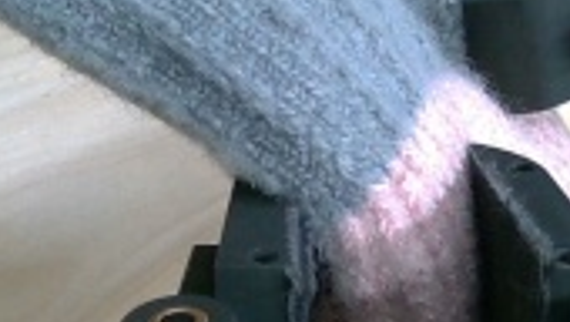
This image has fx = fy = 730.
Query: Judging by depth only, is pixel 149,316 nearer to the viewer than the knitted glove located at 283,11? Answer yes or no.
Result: yes
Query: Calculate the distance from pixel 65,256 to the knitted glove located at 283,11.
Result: 0.156 metres
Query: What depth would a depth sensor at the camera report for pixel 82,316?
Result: 0.220 metres
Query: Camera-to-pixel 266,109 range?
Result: 0.089 metres
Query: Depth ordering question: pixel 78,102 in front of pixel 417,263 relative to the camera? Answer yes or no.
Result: no
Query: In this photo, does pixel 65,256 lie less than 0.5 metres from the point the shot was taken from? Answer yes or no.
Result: yes
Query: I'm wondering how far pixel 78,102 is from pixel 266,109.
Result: 0.178 metres
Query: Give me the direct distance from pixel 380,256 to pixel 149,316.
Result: 0.031 metres
